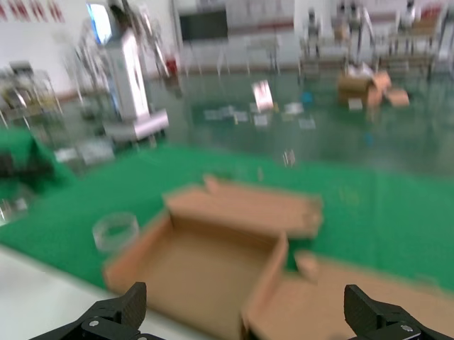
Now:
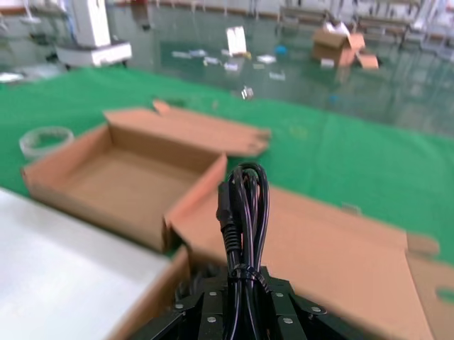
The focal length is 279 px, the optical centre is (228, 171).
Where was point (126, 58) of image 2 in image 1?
[164, 126]
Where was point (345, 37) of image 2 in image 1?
[370, 80]
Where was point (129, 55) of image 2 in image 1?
[166, 123]
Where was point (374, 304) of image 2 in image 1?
out of view
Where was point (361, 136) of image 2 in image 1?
[416, 193]
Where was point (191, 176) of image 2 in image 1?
[253, 258]
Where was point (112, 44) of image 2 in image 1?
[151, 115]
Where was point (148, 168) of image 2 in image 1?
[210, 252]
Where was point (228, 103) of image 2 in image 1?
[273, 172]
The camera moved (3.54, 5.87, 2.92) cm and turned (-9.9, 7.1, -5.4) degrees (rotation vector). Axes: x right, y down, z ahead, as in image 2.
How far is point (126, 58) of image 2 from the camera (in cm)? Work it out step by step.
Match in image 1: (164, 126)
Lens distortion: small
Without the rotation = (164, 126) rotated by (9.9, -7.1, 5.4) degrees = (130, 64)
Shift in y = 64 - 58 = 6 px, too small to triangulate
Depth: about 322.4 cm
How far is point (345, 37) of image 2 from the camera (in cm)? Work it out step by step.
Match in image 1: (370, 80)
Lens distortion: small
Without the rotation = (370, 80) rotated by (9.9, -7.1, 5.4) degrees = (347, 43)
Shift in y = 43 - 37 = 6 px, too small to triangulate
Depth: about 363.9 cm
